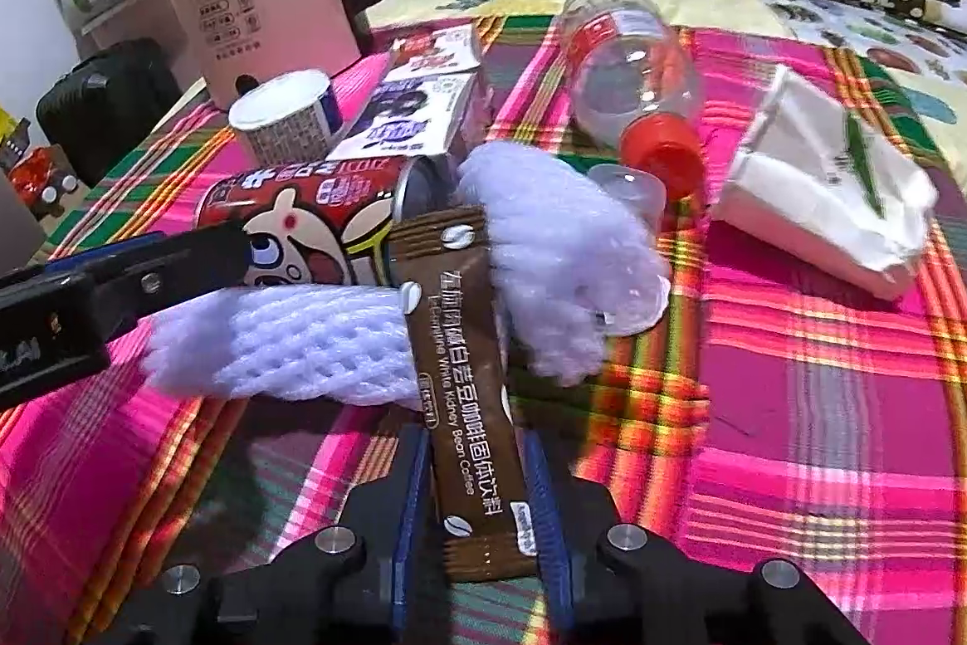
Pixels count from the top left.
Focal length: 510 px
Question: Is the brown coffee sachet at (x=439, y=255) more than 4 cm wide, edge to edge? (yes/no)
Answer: no

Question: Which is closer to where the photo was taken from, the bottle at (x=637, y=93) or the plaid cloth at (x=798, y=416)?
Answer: the plaid cloth

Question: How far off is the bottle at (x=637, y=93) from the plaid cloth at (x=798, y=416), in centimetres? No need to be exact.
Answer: 13 cm

